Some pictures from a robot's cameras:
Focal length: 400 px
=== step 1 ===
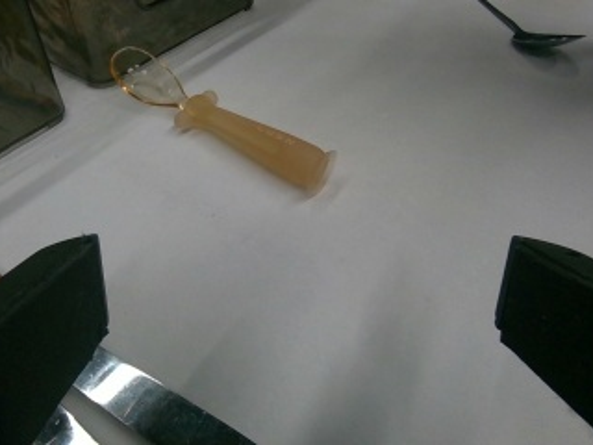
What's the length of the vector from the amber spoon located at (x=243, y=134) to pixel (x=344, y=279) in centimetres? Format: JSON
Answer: {"estimate_cm": 8.0}
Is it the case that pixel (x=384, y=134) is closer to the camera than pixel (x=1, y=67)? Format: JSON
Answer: {"estimate": false}
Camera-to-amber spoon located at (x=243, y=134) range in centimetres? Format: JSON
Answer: {"estimate_cm": 18.3}
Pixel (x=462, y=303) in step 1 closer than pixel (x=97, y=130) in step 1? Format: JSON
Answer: {"estimate": true}
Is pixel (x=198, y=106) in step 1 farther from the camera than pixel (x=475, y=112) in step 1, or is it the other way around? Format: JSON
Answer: {"estimate": "pixel (x=475, y=112) in step 1"}
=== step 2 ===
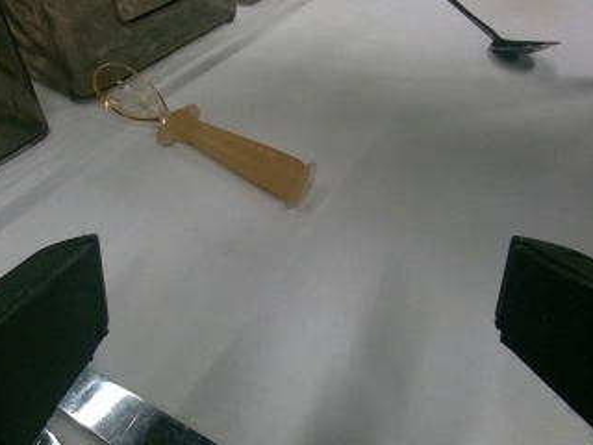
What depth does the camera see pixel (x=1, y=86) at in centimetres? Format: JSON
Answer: {"estimate_cm": 15.9}
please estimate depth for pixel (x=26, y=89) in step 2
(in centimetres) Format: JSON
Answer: {"estimate_cm": 17.1}
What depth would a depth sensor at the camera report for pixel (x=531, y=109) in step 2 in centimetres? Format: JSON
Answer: {"estimate_cm": 25.8}
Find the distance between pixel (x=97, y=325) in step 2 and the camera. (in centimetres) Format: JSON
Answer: {"estimate_cm": 8.3}
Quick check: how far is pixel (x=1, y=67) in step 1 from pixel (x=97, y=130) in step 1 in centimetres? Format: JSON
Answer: {"estimate_cm": 4.6}
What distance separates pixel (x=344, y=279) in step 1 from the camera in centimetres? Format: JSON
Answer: {"estimate_cm": 15.3}
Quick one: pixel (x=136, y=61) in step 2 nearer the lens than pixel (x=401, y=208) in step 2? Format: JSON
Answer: {"estimate": false}
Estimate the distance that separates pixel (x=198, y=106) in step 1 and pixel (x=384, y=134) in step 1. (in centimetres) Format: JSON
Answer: {"estimate_cm": 9.6}
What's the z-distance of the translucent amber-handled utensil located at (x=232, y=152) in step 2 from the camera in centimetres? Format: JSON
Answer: {"estimate_cm": 18.3}
